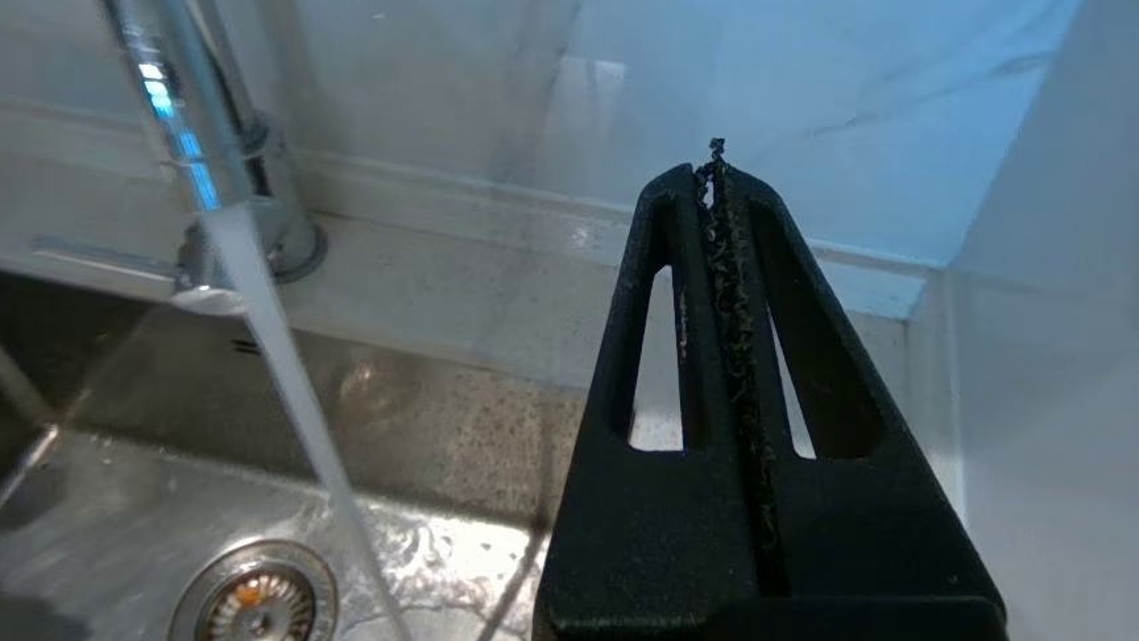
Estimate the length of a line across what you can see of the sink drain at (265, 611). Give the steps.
True size ≈ 11.1 cm
Edge pixels: (174, 613), (333, 611)
Apparent size = sqrt((333 - 174)^2 + (613 - 611)^2) = 159 px
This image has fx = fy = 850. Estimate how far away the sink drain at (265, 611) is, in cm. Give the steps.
Distance from the camera = focal length * true size / apparent size = 850 * 11.1 / 159 = 59.3 cm
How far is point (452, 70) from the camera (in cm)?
47.7
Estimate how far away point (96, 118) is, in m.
0.587
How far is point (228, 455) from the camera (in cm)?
66.0
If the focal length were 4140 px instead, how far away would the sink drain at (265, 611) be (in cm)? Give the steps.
Distance from the camera = focal length * true size / apparent size = 4140 * 11.1 / 159 = 289.0 cm
